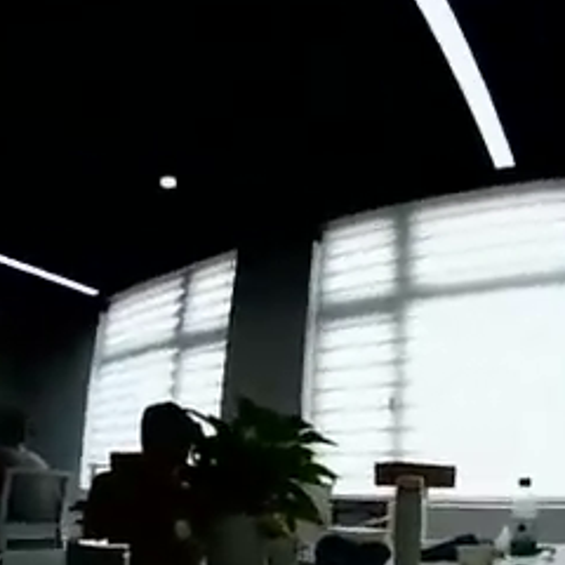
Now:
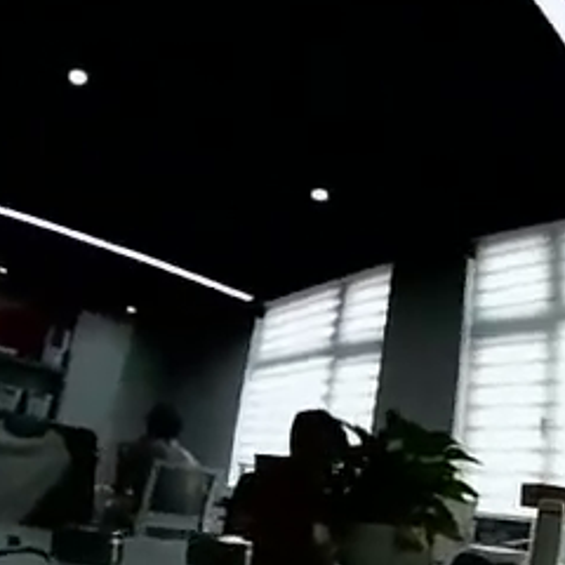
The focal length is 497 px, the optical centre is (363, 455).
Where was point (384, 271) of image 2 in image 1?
[229, 259]
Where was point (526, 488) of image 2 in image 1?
[379, 467]
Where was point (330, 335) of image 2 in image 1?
[175, 326]
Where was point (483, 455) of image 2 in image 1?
[337, 437]
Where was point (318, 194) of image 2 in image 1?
[166, 181]
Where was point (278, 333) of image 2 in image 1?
[124, 326]
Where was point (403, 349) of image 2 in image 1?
[249, 336]
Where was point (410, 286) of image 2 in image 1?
[254, 272]
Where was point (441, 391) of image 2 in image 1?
[288, 377]
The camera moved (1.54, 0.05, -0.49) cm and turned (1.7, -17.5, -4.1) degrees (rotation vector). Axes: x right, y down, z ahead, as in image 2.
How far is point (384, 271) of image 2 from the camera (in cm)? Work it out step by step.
In image 1: (229, 259)
Lens distortion: too large to triangulate
Depth ≈ 343.7 cm
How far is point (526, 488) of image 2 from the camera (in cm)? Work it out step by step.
In image 1: (379, 467)
Lens distortion: too large to triangulate
Depth ≈ 182.9 cm
